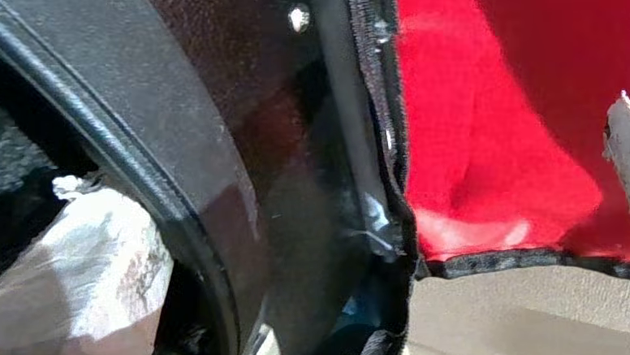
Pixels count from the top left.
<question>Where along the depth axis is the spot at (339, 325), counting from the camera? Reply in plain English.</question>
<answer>Measured from the camera, the spot at (339, 325) is 8.6 in away.</answer>
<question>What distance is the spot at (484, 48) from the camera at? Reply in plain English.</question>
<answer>From the lens, the spot at (484, 48) is about 7.2 in away.</answer>
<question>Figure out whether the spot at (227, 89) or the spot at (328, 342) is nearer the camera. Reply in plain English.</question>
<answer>Looking at the spot at (328, 342) and the spot at (227, 89), the camera sits closer to the spot at (227, 89).</answer>
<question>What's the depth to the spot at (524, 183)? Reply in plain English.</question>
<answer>The estimated depth of the spot at (524, 183) from the camera is 8.4 in.</answer>
